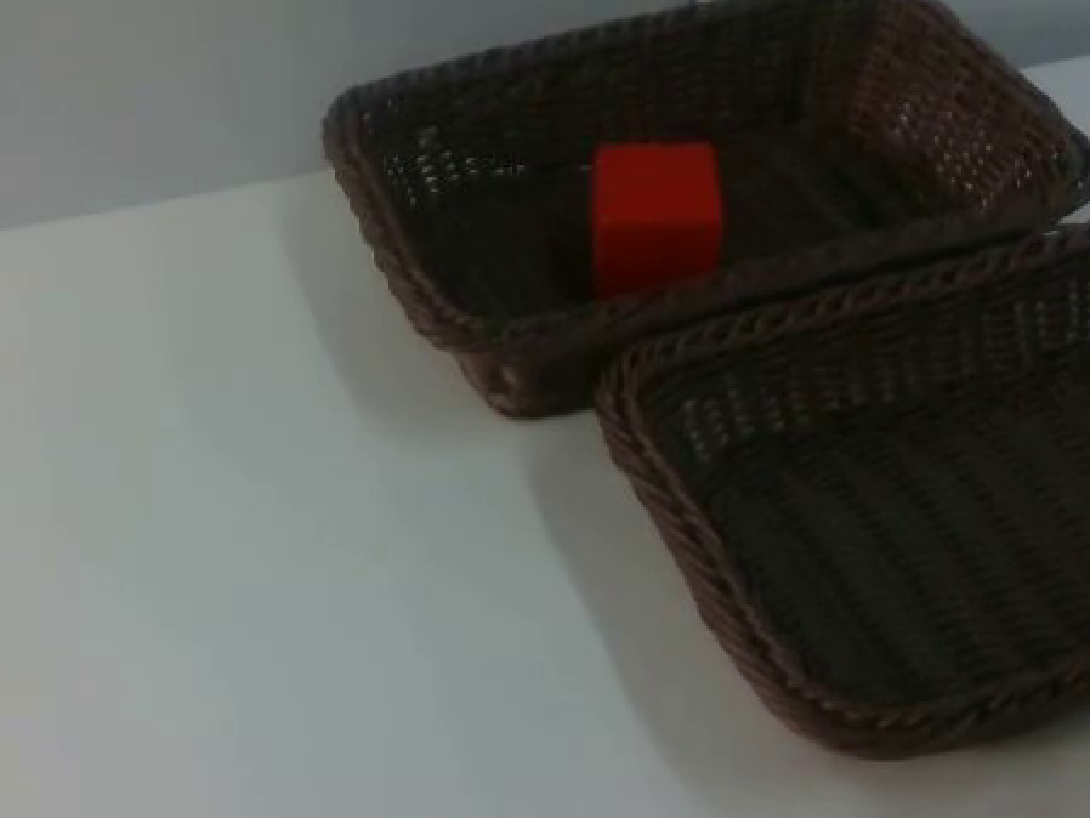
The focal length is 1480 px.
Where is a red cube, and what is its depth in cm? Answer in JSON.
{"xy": [656, 190], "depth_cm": 61.0}
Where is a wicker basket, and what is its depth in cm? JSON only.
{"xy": [882, 141], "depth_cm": 70.2}
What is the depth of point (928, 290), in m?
0.568
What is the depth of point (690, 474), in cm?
56.9
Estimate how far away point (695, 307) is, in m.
0.565
